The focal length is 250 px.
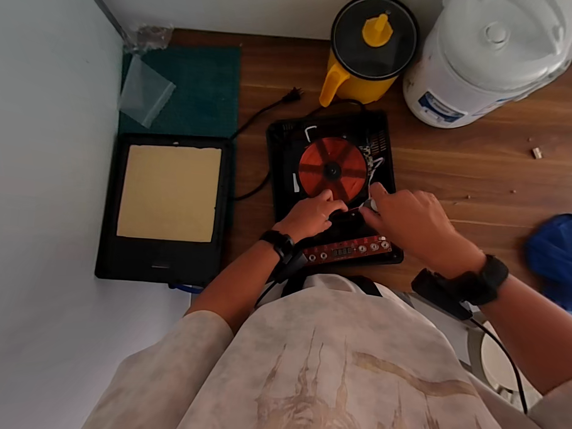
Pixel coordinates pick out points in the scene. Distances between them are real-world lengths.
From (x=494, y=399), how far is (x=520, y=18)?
546 millimetres

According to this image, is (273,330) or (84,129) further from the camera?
(84,129)

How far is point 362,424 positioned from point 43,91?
0.615 m

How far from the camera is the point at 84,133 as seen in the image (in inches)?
19.24

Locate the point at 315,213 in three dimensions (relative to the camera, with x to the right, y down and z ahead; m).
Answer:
(0.056, -0.001, 0.463)

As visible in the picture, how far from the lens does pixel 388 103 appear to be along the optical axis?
0.630 metres

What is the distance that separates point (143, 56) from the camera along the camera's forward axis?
60.8cm

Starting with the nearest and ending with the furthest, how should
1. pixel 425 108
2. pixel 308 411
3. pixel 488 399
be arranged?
pixel 308 411 → pixel 488 399 → pixel 425 108

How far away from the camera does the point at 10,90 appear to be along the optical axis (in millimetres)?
333

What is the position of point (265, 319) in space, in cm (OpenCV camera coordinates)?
(-2.6, 13.3, 31.0)

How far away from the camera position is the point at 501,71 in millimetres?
409

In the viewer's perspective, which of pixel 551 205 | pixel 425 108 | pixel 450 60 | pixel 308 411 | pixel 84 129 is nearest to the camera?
pixel 308 411

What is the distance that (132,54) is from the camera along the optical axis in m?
0.610

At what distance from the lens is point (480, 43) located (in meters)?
0.395

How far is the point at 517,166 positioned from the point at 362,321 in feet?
1.985

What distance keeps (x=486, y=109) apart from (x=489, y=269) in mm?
375

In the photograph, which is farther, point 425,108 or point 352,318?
point 425,108

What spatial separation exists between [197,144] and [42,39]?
11.65 inches

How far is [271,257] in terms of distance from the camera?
1.335ft

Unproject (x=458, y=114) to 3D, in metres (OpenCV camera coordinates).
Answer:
(0.355, -0.206, 0.507)

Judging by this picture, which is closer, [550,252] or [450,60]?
[450,60]

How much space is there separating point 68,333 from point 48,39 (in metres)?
0.562

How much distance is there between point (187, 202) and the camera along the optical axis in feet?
1.789
